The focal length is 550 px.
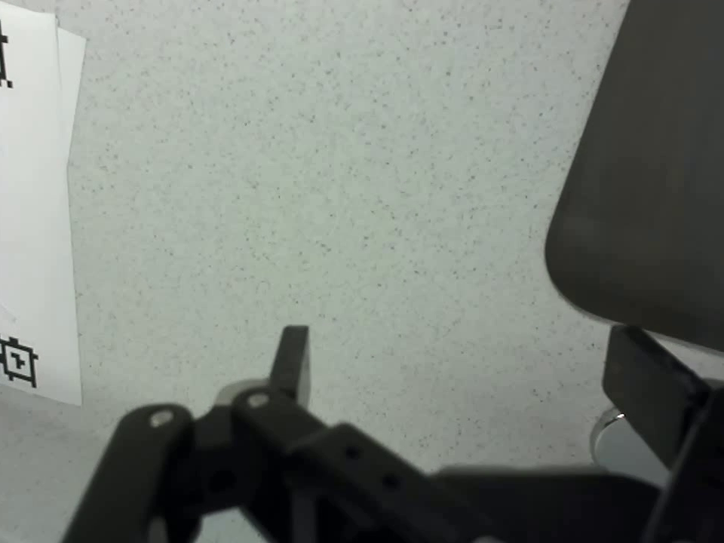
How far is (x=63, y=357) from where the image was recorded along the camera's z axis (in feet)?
1.350

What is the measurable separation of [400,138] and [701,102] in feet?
0.470

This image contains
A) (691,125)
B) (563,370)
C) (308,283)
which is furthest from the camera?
(308,283)

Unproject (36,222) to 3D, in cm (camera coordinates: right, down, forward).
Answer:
(-22.5, -3.4, 37.7)

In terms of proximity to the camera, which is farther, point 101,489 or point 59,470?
point 59,470

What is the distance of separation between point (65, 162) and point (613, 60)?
12.87 inches

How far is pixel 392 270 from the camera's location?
1.065ft

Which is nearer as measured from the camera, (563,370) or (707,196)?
(707,196)

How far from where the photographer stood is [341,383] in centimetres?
35.9

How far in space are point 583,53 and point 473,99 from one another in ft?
0.177

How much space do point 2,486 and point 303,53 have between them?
34.4 centimetres

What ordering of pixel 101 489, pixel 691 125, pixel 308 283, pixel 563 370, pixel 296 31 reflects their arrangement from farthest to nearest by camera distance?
pixel 308 283, pixel 563 370, pixel 296 31, pixel 691 125, pixel 101 489

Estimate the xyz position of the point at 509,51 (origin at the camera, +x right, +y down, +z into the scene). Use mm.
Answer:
(72, -108, 273)

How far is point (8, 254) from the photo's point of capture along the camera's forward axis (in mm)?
392

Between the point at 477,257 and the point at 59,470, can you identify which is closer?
the point at 477,257

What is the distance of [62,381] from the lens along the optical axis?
42.0cm

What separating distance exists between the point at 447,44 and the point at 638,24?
8.7cm

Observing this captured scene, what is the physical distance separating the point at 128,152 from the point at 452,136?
20.0 centimetres

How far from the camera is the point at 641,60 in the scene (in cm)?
26.3

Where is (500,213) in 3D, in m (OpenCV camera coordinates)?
(0.074, -0.031, 0.300)

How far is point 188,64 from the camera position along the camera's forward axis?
315mm

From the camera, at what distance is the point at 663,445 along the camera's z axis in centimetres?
13.3

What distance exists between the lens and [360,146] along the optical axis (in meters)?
0.306
